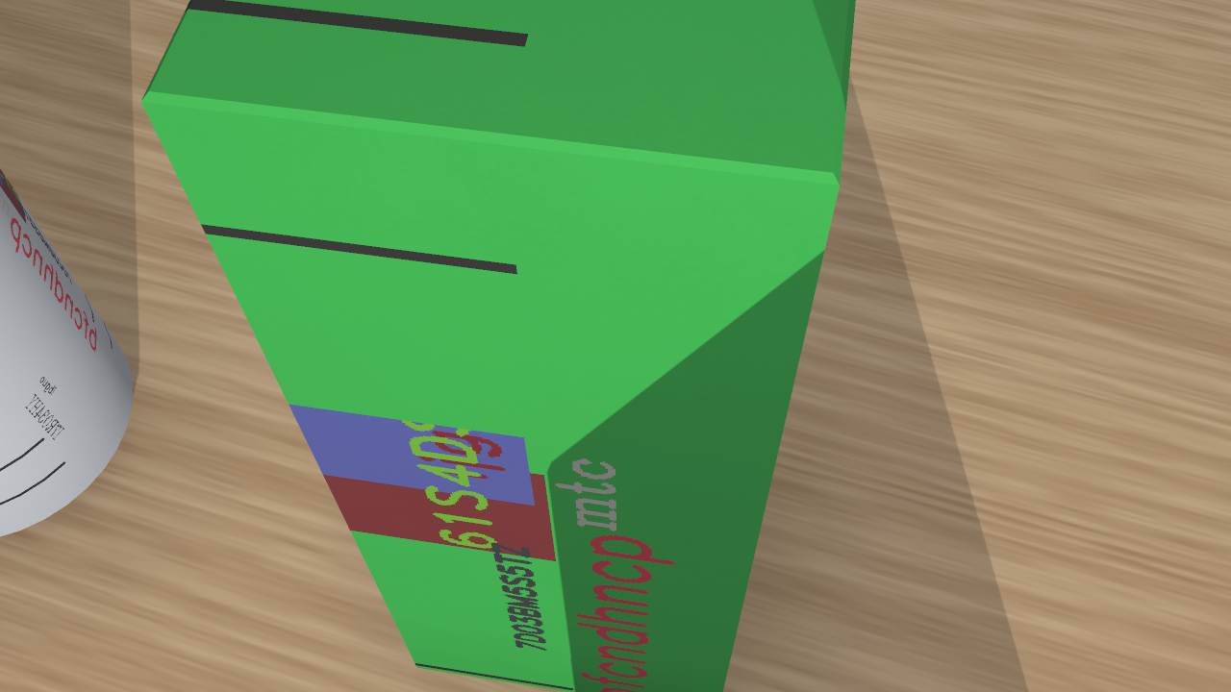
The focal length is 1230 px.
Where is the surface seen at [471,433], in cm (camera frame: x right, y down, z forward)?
(-2.1, 1.3, 17.9)

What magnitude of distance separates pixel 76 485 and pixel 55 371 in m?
0.038

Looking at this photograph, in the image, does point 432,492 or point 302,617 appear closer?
point 432,492

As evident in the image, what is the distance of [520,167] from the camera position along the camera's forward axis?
0.125m

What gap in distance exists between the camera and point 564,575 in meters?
0.222

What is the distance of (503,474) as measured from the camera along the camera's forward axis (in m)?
0.189

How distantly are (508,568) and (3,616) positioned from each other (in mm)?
151

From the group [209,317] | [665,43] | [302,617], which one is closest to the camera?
[665,43]

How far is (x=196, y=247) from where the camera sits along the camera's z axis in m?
0.355

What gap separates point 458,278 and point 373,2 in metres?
0.032

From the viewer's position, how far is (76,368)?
28.9 centimetres

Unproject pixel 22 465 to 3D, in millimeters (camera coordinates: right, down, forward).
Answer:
(-137, 28, 286)

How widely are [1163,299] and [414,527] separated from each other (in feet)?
0.759

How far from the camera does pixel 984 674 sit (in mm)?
288

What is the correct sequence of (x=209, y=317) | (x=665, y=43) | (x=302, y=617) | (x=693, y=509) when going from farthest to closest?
1. (x=209, y=317)
2. (x=302, y=617)
3. (x=693, y=509)
4. (x=665, y=43)

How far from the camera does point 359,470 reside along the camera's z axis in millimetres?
196

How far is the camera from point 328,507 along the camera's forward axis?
0.312 metres

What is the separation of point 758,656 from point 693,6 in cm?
19.6

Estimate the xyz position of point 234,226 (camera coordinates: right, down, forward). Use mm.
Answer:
(-44, -14, 142)

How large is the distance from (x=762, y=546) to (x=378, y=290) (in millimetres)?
178

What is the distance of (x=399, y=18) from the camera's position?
130 mm

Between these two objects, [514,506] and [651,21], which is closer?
[651,21]
